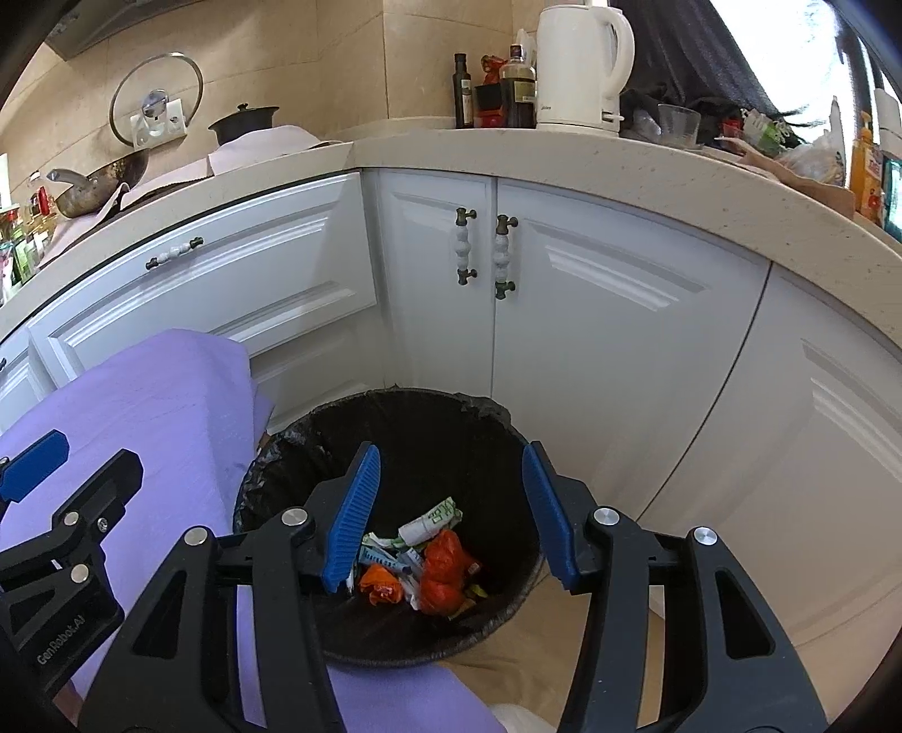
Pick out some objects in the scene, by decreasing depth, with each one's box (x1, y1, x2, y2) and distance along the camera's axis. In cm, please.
1. white cabinet: [378, 171, 494, 395]; 65.4 cm
2. dark glass bottle: [453, 54, 474, 129]; 65.3 cm
3. black pot: [209, 103, 279, 145]; 58.1 cm
4. white cabinet: [31, 173, 376, 385]; 57.7 cm
5. dark glass bottle: [499, 45, 536, 129]; 55.4 cm
6. clear plastic cup: [658, 104, 701, 149]; 39.8 cm
7. black trash can: [234, 387, 543, 667]; 36.8 cm
8. white cabinet: [492, 182, 768, 516]; 35.7 cm
9. red plastic bag: [424, 529, 480, 589]; 31.5 cm
10. red plastic bag: [359, 564, 404, 606]; 30.2 cm
11. red plastic bag: [419, 575, 466, 616]; 29.5 cm

